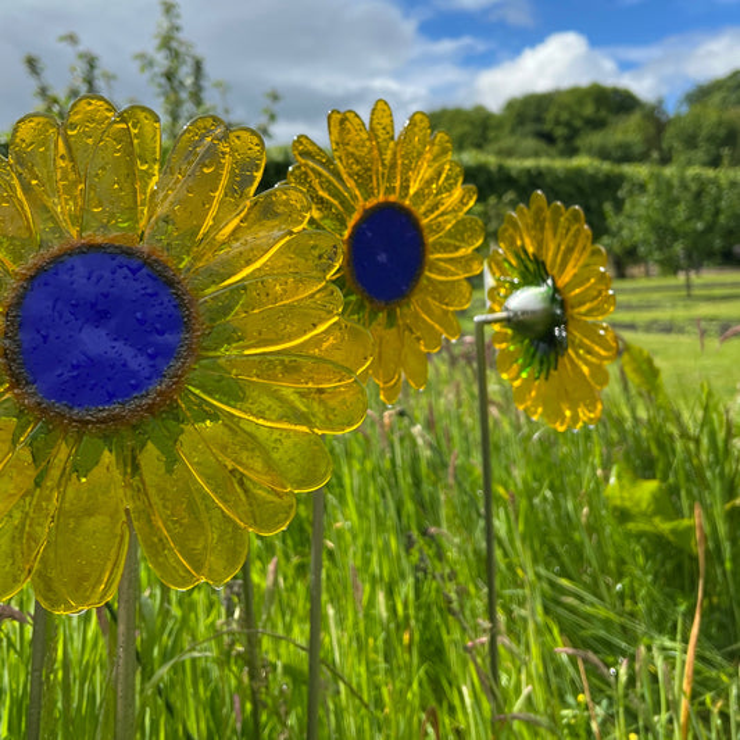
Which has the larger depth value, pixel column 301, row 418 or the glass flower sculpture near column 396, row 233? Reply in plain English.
That's the glass flower sculpture near column 396, row 233.
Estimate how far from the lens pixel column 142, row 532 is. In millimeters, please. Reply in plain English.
Somewhere near 747 millimeters.
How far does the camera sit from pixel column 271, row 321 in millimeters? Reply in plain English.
Estimated at 766 millimeters.
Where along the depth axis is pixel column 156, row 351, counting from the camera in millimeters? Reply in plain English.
About 741 millimeters from the camera.
